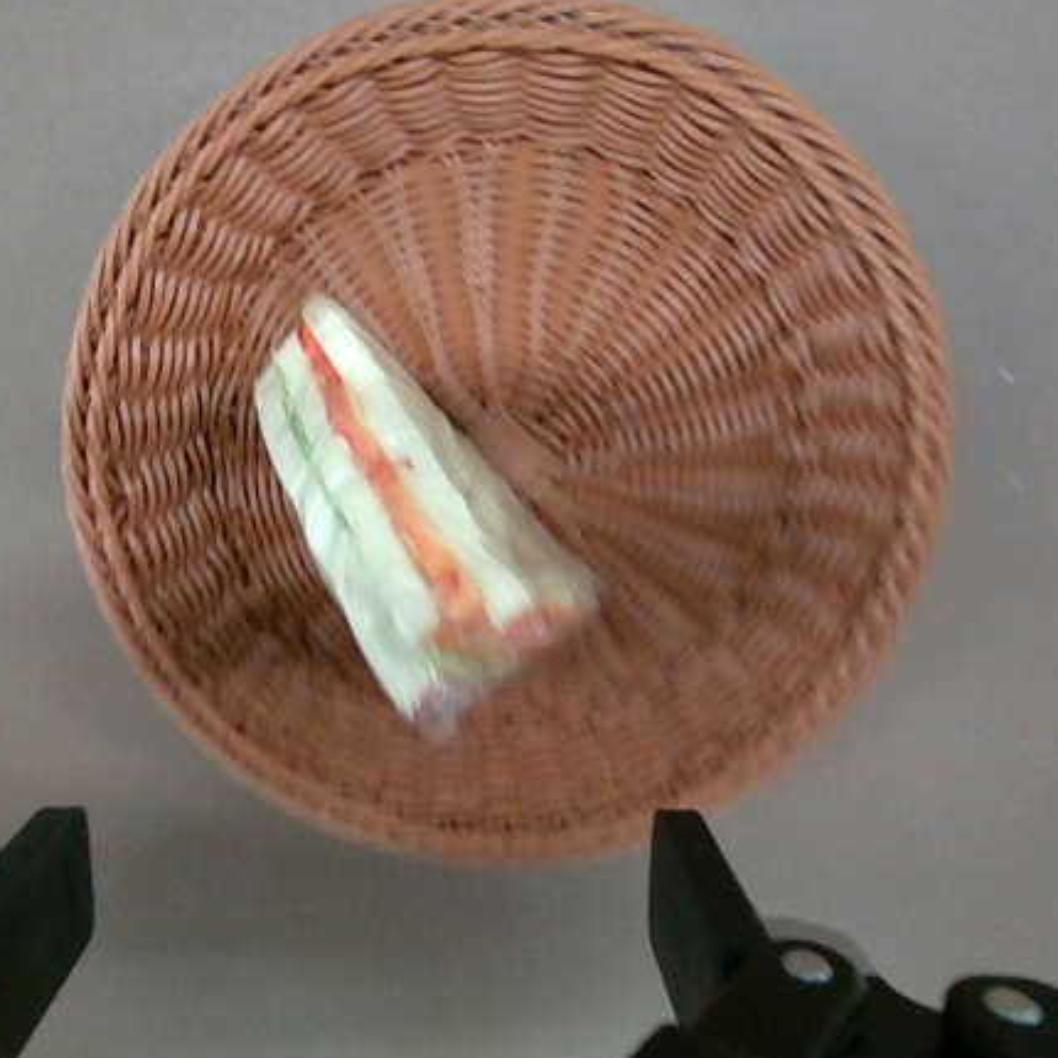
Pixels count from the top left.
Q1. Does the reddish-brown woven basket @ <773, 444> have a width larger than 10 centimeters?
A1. yes

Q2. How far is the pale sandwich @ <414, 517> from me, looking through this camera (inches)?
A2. Somewhere near 10.6 inches.

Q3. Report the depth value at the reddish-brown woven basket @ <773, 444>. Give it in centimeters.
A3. 35.0 centimeters from the camera.

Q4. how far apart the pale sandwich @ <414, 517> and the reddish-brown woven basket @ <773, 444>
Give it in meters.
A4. Just about 0.155 meters.

